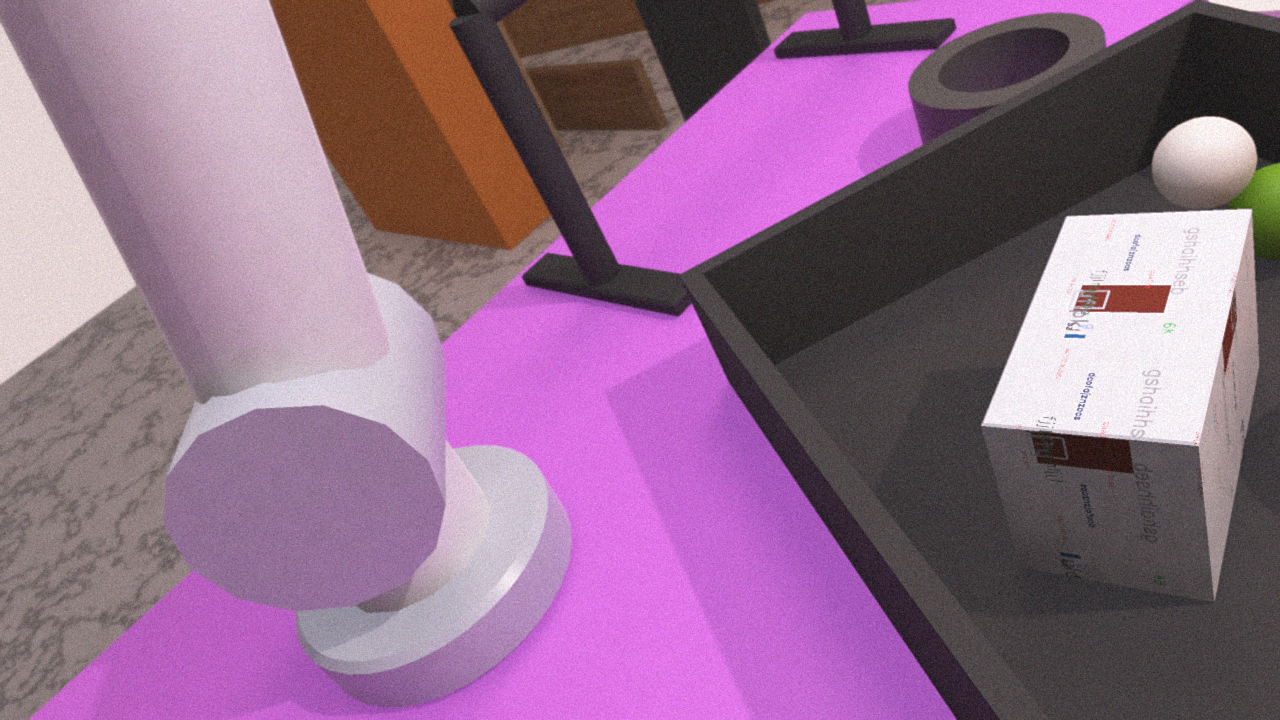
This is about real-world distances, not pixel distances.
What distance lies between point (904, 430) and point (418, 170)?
273.5 cm

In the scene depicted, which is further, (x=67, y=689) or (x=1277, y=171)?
(x=67, y=689)

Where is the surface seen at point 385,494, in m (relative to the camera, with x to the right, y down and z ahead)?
(-0.101, 0.054, 0.382)

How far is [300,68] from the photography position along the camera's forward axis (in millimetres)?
3029

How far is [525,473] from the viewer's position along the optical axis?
48.0cm

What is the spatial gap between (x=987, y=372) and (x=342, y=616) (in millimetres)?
325

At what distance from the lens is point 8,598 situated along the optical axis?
2.56 m

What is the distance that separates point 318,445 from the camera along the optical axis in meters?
0.36

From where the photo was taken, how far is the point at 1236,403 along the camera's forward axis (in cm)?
34.2

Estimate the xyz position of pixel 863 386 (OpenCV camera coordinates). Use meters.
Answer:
(0.111, 0.013, 0.477)

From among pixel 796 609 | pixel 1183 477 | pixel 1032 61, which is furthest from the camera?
pixel 1032 61

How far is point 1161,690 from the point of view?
0.31 meters

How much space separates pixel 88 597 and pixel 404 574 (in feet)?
7.93

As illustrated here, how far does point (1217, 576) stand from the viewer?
0.33 metres

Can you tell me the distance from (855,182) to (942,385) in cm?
11.2

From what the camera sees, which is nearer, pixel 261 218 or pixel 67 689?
pixel 261 218

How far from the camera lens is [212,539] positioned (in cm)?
37.9
